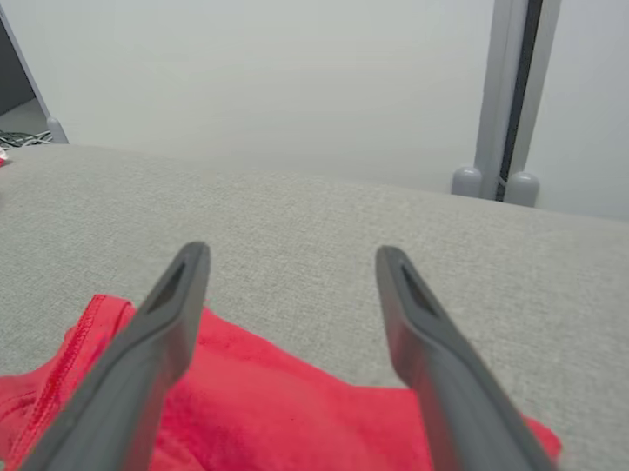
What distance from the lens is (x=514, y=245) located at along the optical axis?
27.9 cm

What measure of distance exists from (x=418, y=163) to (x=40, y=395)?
56.1cm

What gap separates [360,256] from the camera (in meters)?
0.278

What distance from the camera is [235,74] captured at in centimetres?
68.9

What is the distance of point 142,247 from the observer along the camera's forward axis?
0.306 m

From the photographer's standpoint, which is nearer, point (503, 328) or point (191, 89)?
point (503, 328)

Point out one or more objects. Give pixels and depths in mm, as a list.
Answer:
- red cloth (265, 412): 153 mm

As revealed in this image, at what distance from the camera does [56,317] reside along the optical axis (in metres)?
0.254

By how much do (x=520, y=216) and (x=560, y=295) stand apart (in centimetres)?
9.3

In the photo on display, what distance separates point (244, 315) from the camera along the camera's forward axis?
24.1cm

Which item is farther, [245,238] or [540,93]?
[540,93]

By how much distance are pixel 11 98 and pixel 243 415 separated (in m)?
2.278

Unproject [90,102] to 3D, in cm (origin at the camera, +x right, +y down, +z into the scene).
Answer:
(-49.5, -29.3, 90.9)

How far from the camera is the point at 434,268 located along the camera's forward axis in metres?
0.262

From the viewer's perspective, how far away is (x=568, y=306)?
0.230 meters

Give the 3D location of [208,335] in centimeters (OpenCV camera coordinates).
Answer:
(-5.4, 5.0, 21.1)

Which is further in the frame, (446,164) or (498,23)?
(446,164)

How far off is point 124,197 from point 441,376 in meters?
0.369
